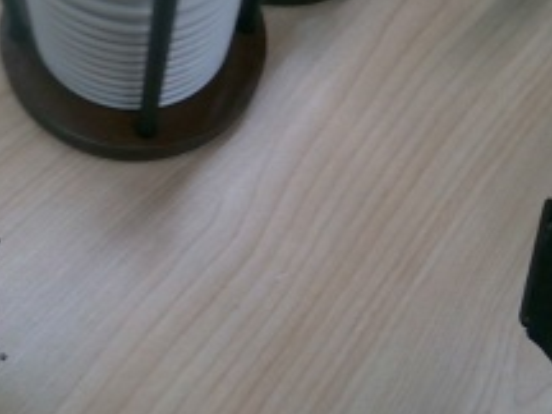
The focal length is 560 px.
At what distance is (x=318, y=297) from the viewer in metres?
0.207

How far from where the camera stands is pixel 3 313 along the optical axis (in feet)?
0.585

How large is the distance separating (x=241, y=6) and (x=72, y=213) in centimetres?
10.4

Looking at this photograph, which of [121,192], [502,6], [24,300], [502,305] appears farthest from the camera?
[502,6]

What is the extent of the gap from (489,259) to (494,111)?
70mm

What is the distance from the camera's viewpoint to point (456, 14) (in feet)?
0.902

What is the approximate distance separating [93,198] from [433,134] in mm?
144

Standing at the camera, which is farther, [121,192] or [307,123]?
[307,123]

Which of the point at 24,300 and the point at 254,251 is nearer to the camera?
the point at 24,300

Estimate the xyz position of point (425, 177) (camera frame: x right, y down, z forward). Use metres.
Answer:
(0.060, -0.012, 0.237)

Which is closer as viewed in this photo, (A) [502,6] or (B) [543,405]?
(B) [543,405]

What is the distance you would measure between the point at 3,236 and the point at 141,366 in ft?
0.223

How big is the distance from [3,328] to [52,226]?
0.129 feet

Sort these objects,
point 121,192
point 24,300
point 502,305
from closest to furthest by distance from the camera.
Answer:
point 24,300 → point 121,192 → point 502,305

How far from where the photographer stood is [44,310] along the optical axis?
18.2 centimetres

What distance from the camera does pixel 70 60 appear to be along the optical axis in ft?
0.596

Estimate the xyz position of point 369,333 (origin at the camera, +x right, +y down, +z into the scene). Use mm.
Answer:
(33, 46, 207)

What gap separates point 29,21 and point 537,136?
0.218m

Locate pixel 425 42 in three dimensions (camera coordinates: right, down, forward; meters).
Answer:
(0.067, -0.075, 0.264)

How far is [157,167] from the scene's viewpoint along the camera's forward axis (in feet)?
0.692

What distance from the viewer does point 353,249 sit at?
0.715 ft

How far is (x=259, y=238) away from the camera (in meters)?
0.210

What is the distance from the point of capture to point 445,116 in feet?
0.825
